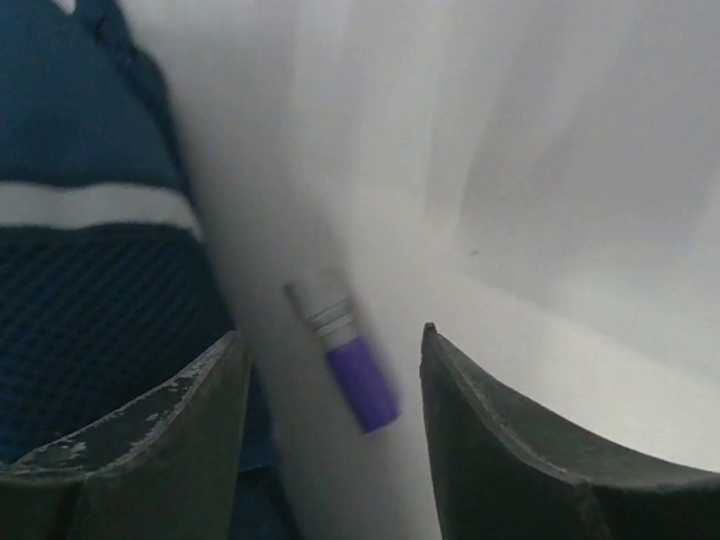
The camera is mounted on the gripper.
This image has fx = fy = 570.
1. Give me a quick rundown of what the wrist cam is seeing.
A small item with a purple end and a pale end is lying on a plain white surface. Dark blue fabric with a white stripe runs along the left side. Two dark gripper fingers come in from the bottom, and the image is a bit blurry.
2. Who's closer to the camera, the spot at column 130, row 485 or the small purple-capped marker located at column 358, row 377?
the spot at column 130, row 485
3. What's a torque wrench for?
It tightens a bolt or nut to a set torque.
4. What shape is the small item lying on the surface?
It's a short, narrow cylinder.
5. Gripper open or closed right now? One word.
Open
6. Compared with the spot at column 85, row 245, is the spot at column 291, row 17 farther from the camera?
yes
7. is the spot at column 219, row 158 closer than 40 centimeters to the camera
yes
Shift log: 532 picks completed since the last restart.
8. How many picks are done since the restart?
532 picks
